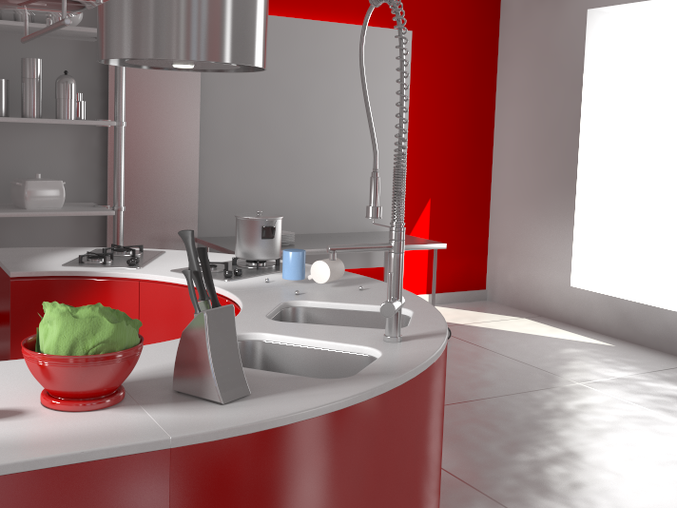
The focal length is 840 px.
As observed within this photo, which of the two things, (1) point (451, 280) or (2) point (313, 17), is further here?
(1) point (451, 280)

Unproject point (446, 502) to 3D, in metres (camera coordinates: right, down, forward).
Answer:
(0.42, 0.96, 3.33)

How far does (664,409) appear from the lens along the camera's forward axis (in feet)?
15.0

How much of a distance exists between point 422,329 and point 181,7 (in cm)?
143

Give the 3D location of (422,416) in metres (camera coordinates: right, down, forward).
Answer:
(0.20, 0.39, 2.05)

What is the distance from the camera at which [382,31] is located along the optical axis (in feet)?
20.3

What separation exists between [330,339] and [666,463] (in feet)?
7.49

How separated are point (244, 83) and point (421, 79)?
171cm

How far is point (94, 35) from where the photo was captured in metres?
4.79

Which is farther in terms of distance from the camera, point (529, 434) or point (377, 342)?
point (529, 434)

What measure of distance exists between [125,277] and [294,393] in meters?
1.52

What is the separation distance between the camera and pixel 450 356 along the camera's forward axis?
550 centimetres

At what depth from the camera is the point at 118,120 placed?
499 centimetres

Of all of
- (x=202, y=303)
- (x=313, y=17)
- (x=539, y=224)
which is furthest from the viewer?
(x=539, y=224)

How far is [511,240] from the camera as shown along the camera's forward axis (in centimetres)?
709

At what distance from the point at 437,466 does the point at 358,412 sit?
0.58 m

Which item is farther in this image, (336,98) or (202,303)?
(336,98)

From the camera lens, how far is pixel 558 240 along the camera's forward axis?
260 inches

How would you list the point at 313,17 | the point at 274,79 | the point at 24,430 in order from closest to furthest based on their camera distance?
the point at 24,430 < the point at 274,79 < the point at 313,17

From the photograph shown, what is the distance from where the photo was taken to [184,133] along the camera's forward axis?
549 cm

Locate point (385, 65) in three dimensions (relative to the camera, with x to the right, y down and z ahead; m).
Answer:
(0.35, -1.41, 6.24)

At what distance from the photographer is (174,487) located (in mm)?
1507

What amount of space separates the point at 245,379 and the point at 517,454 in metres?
2.43
